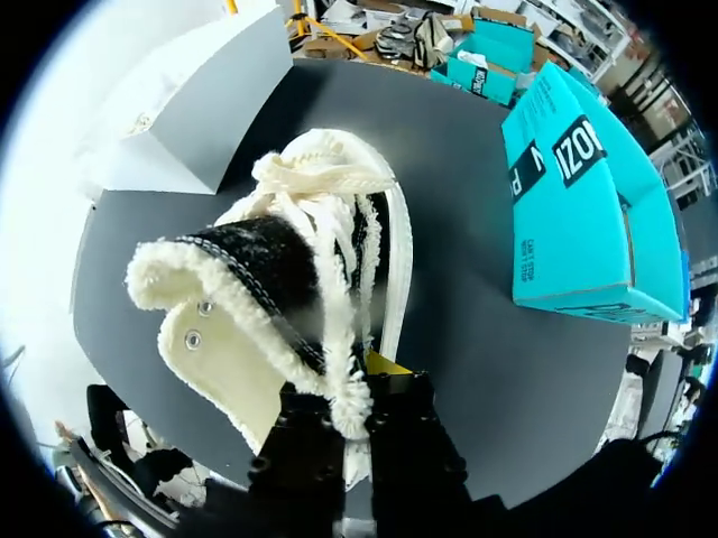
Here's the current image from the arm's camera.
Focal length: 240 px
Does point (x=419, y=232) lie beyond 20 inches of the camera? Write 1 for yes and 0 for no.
0
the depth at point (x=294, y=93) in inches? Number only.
11.2
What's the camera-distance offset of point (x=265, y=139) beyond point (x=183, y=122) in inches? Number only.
4.5
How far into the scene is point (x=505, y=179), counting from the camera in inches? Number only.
10.3
